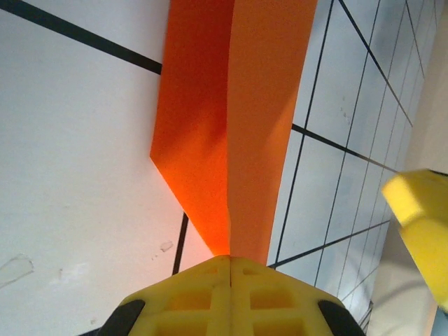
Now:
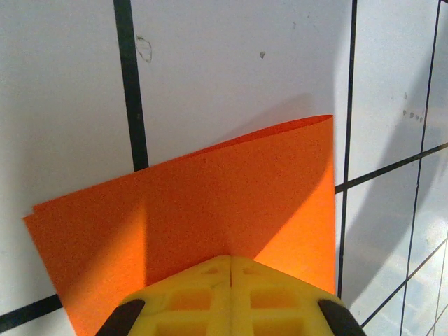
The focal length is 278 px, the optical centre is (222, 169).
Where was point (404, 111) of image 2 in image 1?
[341, 108]
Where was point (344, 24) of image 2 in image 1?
[322, 26]
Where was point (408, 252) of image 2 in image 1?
[328, 222]
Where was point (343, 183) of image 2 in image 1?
[303, 128]
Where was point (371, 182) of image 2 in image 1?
[317, 142]
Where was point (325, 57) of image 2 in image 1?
[310, 37]
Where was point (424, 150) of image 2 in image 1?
[348, 147]
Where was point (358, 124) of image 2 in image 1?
[317, 94]
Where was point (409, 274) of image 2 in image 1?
[326, 243]
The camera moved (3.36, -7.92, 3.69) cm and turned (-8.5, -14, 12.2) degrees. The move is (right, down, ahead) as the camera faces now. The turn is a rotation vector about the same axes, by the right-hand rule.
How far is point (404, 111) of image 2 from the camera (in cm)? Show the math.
In image 1: (341, 108)
Lens distortion: small
Without the rotation = (341, 108) rotated by (8.5, 14, -12.2) degrees = (418, 12)
Disparity in y = 12 - 111 = -99 px
Pixels from centre = 12 - 169 = -157 px
Depth = (focal length * move down - pixels from centre * move ahead) / disparity = (278 * (-7.92) - (-157) * 3.69) / (-99) = (-2201.76 - (-579.33)) / (-99) = -1622.43 / (-99) = 16.4 cm
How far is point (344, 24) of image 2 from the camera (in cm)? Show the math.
In image 1: (322, 26)
Lens distortion: small
Without the rotation = (322, 26) rotated by (8.5, 14, -12.2) degrees = (376, -85)
Disparity in y = -85 - 24 = -109 px
Pixels from centre = -85 - 169 = -254 px
Depth = (focal length * move down - pixels from centre * move ahead) / disparity = (278 * (-7.92) - (-254) * 3.69) / (-109) = (-2201.76 - (-937.26)) / (-109) = -1264.5 / (-109) = 11.6 cm
